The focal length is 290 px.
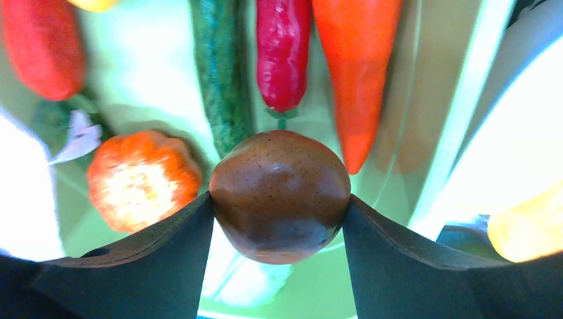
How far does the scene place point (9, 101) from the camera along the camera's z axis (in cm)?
19.7

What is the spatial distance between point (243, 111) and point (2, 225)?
15.9cm

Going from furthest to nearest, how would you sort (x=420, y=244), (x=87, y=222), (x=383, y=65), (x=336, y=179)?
1. (x=87, y=222)
2. (x=383, y=65)
3. (x=336, y=179)
4. (x=420, y=244)

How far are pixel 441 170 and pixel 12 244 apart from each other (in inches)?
9.55

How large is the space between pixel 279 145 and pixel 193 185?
115 millimetres

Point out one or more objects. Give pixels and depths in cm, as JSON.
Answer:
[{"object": "orange pepper", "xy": [355, 66], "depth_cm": 14.6}, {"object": "cucumber", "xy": [222, 73], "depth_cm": 16.4}, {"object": "red chilli", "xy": [282, 46], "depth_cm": 15.0}, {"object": "round brown onion", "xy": [279, 179], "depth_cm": 11.3}, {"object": "orange-red fruit", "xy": [143, 179], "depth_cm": 19.6}]

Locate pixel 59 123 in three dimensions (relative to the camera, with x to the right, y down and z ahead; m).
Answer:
(-0.167, -0.029, 0.213)

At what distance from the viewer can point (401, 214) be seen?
15.9cm

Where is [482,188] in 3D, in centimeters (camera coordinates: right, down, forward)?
(11.6, 1.5, 16.5)

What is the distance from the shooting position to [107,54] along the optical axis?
19.6 centimetres

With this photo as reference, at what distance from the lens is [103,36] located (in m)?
0.19

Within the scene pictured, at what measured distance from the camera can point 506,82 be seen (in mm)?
100

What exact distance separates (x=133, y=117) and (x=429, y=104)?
210 mm

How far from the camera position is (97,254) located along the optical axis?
2.80 inches

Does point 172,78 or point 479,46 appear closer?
point 479,46

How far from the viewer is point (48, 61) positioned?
0.17 metres

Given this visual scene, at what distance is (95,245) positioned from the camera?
0.892 ft

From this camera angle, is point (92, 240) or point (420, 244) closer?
point (420, 244)
